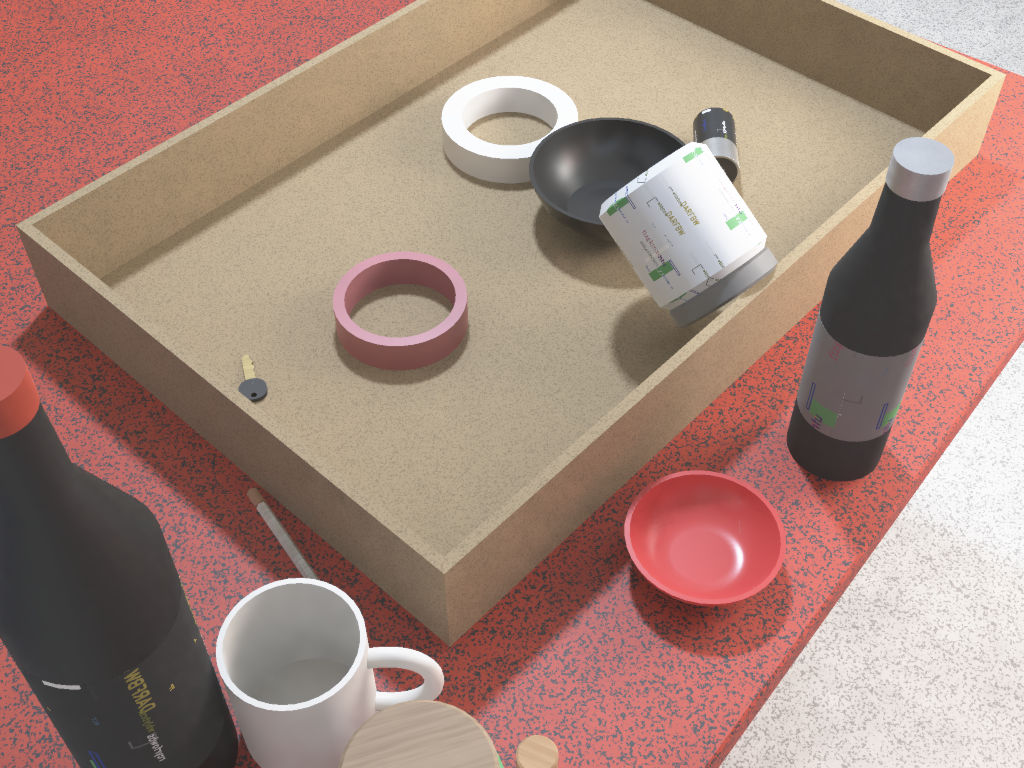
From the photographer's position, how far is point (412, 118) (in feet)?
3.317

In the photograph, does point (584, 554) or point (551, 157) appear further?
point (551, 157)

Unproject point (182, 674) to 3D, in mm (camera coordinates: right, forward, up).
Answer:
(-148, 554, -131)

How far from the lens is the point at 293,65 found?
1.066 m

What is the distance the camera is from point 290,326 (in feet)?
2.804

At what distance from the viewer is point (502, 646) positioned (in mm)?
693

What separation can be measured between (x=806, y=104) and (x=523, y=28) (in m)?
0.260

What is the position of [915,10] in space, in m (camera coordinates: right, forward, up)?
(0.744, 2.272, 0.689)

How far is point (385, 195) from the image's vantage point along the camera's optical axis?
0.947 m

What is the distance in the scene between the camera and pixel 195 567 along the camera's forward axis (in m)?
0.728

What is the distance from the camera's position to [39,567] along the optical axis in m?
0.471

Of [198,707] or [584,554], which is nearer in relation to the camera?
[198,707]

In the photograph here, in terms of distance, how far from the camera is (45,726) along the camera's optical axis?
0.662 meters

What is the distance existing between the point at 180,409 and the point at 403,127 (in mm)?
332

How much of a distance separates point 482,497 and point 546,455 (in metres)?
0.052

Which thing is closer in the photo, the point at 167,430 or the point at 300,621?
the point at 300,621

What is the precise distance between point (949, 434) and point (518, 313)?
298mm
